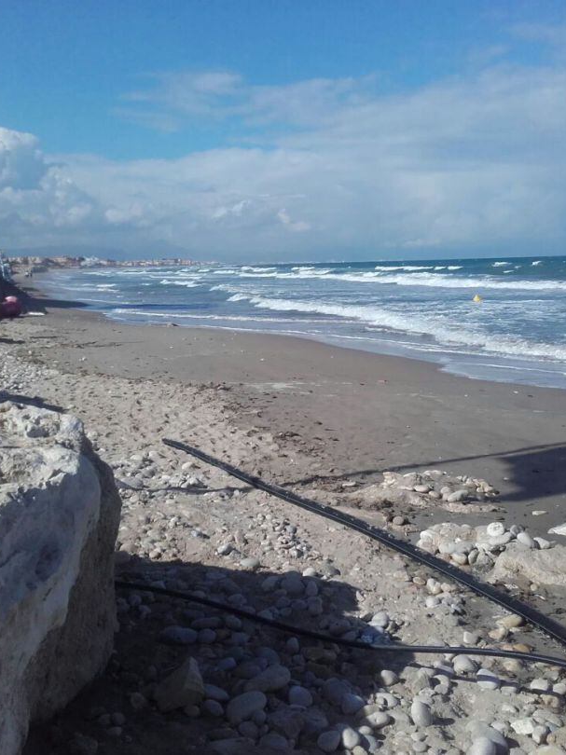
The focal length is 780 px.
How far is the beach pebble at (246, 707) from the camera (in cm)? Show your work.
Edge pixels: (227, 717), (266, 696)
Physical size ~ 19.9 cm
Size in pixels = sqrt((266 - 227)**2 + (717 - 696)**2) = 44 px
Depth = focal length * physical size / size in pixels = 780 * 19.9 / 44 = 352.8 cm
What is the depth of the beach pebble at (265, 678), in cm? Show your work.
Edge pixels: (247, 690), (288, 669)
Physical size ~ 22.3 cm
Size in pixels = sqrt((288 - 247)**2 + (690 - 669)**2) = 46 px
Depth = focal length * physical size / size in pixels = 780 * 22.3 / 46 = 378.1 cm
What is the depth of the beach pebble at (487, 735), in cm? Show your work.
Edge pixels: (466, 750), (509, 750)
Physical size ~ 19.1 cm
Size in pixels = 509 - 466 = 43 px
Depth = focal length * physical size / size in pixels = 780 * 19.1 / 43 = 346.5 cm
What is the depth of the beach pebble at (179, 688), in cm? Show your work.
Edge pixels: (153, 696), (203, 680)
Physical size ~ 23.2 cm
Size in pixels = sqrt((203 - 153)**2 + (696 - 680)**2) = 52 px
Depth = focal length * physical size / size in pixels = 780 * 23.2 / 52 = 348.0 cm
